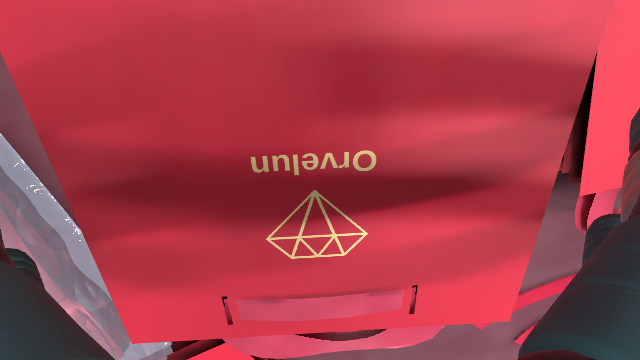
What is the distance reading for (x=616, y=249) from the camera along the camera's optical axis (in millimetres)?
61

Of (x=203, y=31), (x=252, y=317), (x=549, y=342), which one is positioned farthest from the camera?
(x=252, y=317)

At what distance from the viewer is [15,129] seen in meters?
0.221

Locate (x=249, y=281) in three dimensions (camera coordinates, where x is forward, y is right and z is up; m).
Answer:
(0.150, -0.025, -0.036)

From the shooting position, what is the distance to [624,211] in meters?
0.078

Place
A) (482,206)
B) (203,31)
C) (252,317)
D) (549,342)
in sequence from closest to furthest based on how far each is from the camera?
(549,342)
(203,31)
(482,206)
(252,317)

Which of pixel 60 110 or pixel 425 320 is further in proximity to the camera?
pixel 425 320

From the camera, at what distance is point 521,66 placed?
0.364 ft

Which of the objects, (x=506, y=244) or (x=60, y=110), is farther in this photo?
(x=506, y=244)

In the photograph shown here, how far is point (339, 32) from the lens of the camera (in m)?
0.104

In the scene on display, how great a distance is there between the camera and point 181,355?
1.019ft

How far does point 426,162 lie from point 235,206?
0.197 feet

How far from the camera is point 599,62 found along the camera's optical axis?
158 millimetres

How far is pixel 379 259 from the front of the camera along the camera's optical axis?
0.147 m

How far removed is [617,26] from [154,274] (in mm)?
186

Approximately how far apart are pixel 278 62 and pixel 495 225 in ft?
0.292

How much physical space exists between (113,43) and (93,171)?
4.0 cm

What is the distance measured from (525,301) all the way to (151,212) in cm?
28.3

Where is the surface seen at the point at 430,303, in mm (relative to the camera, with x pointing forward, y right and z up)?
(161, 42, -47)

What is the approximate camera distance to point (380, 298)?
157 mm

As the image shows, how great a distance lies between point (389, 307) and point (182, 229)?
82 millimetres

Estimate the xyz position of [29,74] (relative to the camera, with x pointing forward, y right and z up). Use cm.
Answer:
(10.6, -7.3, 2.7)
